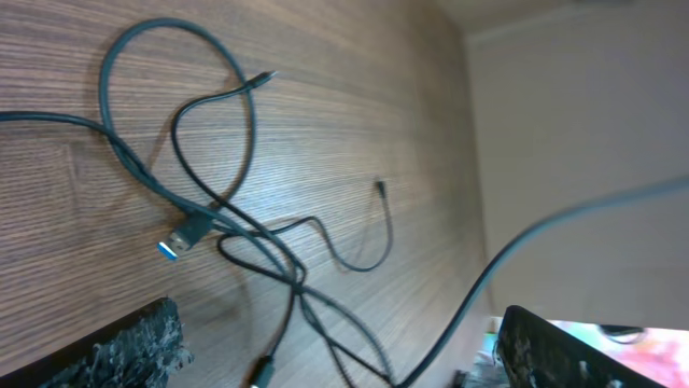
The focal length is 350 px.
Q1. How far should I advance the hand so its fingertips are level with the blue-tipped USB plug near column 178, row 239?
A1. ~3.7 inches

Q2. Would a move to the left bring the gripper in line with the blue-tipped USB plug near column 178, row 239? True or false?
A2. true

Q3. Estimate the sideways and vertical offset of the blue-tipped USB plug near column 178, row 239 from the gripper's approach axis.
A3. left by 3.7 inches, down by 1.4 inches

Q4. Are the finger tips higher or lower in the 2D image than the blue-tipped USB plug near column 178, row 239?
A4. lower

